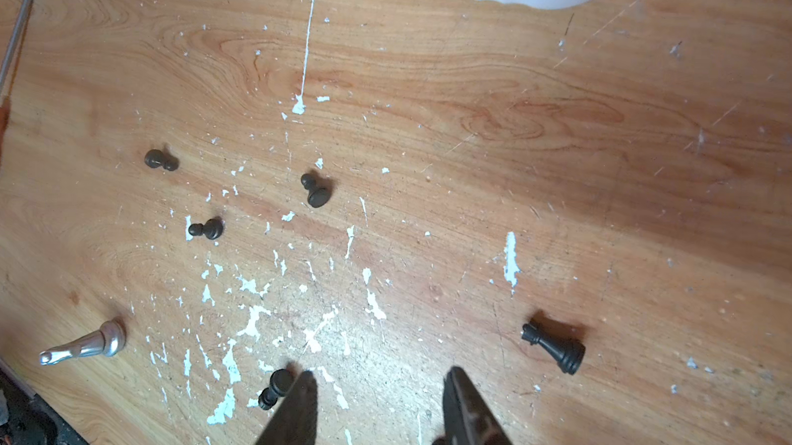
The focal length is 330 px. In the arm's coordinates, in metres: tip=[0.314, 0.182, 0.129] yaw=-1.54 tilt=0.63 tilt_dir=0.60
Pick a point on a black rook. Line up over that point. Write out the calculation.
Black rook: pixel (555, 347)
Going straight down, the gripper lands at: (454, 298)
Offset right in the image ≈ 0.054 m
Offset up in the image ≈ -0.016 m
Image right, in the arm's axes = (cos(yaw), sin(yaw)) = (cos(-1.54), sin(-1.54)) = (0.031, -1.000)
Image up, in the arm's axes = (-sin(yaw), cos(yaw)) = (1.000, 0.031)
Move = offset right × image right + offset up × image up = 0.054 × (0.031, -1.000) + (-0.016) × (1.000, 0.031) = (-0.014, -0.054) m
New position = tip + move = (0.314, 0.182) + (-0.014, -0.054) = (0.300, 0.128) m
Length of the move = √((-0.014)² + (-0.054)²) = 0.056 m
Lined up to begin with (within 0.02 m)? 0.056 ≥ 0.02, so no
